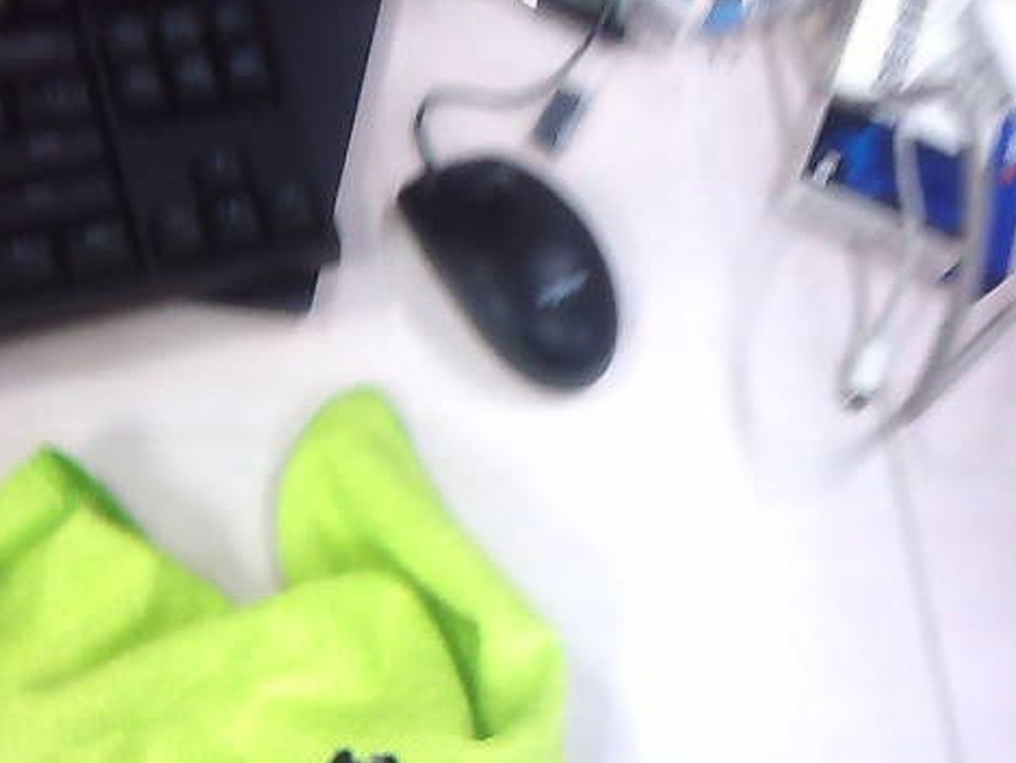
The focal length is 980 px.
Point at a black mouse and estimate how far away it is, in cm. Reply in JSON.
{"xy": [512, 250], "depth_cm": 36.4}
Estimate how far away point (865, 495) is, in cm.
37.7
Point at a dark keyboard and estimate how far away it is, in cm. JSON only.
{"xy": [24, 141], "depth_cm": 33.6}
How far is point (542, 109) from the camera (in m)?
0.437
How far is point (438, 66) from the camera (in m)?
0.439
